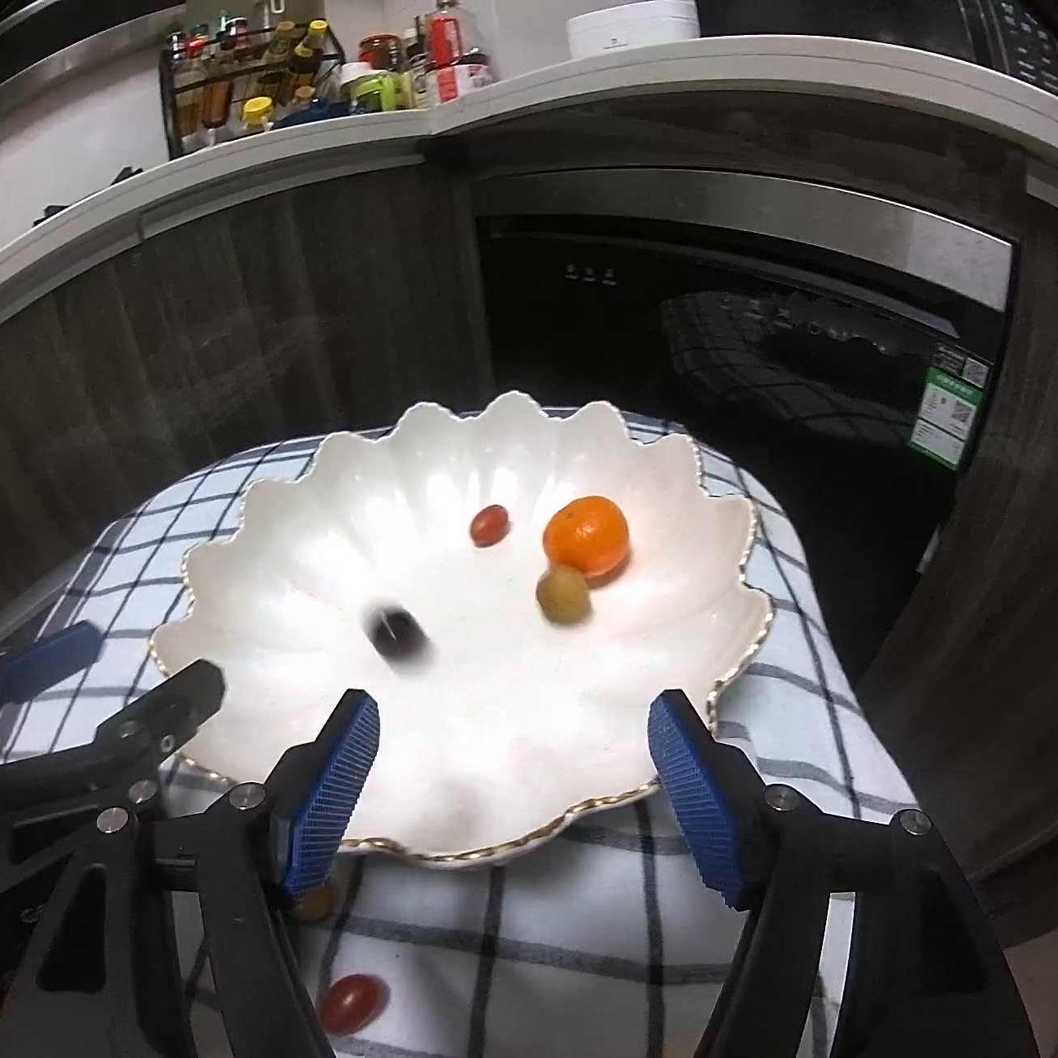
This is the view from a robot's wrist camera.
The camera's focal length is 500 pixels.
Sweeping your gaze from the left side of the picture, which of the dark cherry near (395, 633) or the yellow-green fruit near (562, 589) would you notice later? Answer in JSON. -> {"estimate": "the yellow-green fruit"}
After swapping the positions of the dark cherry near (395, 633) and the yellow-green fruit near (562, 589) in an editor, which side of the yellow-green fruit near (562, 589) is the dark cherry near (395, 633) on, right or left? Answer in JSON. -> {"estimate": "right"}
